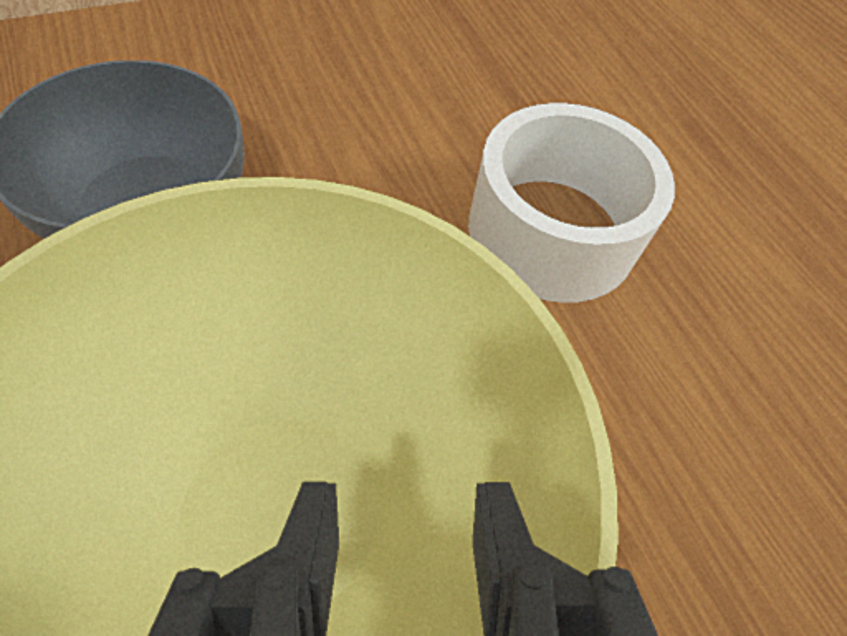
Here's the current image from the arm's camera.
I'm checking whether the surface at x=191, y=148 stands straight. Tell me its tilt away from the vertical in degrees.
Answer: 49 degrees
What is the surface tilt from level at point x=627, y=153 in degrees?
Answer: 90 degrees
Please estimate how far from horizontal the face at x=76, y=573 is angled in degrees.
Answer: 39 degrees
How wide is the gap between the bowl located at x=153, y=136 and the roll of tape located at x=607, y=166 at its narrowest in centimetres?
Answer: 11.5 cm
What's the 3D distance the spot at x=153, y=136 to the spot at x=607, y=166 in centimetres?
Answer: 25.0 cm
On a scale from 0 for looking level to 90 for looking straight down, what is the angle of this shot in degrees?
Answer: 58 degrees
